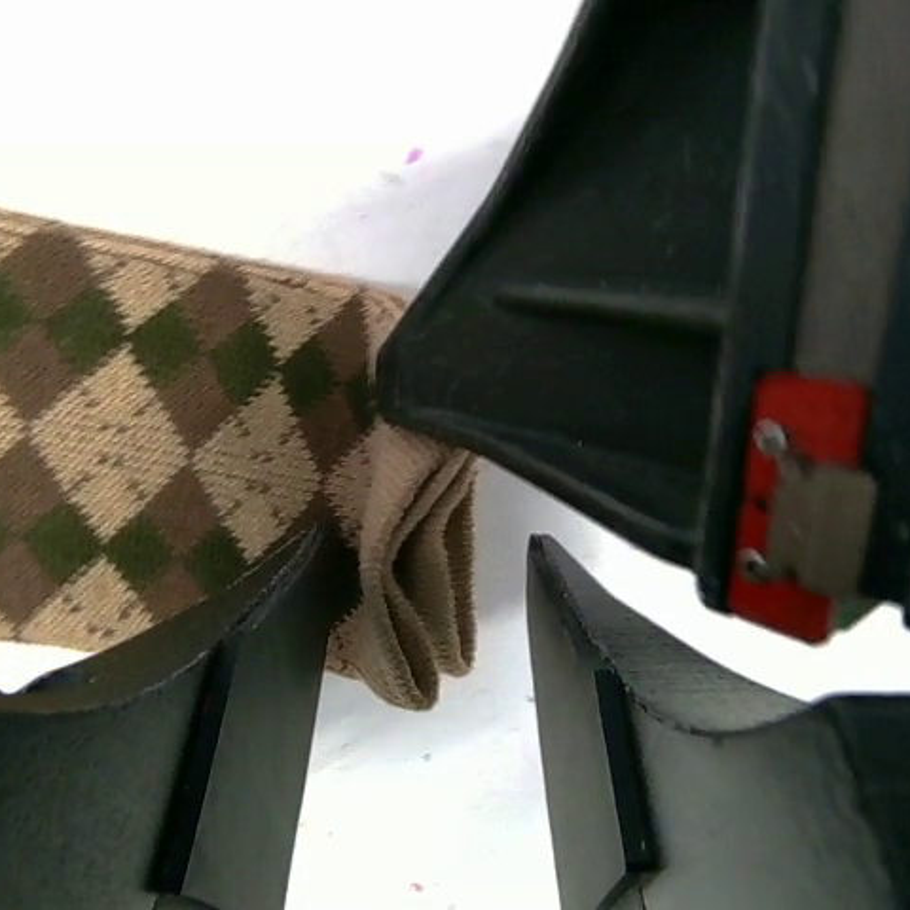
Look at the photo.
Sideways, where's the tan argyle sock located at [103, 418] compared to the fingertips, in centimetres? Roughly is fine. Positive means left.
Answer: 6
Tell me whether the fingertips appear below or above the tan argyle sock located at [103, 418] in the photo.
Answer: below
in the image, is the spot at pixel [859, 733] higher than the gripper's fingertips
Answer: no
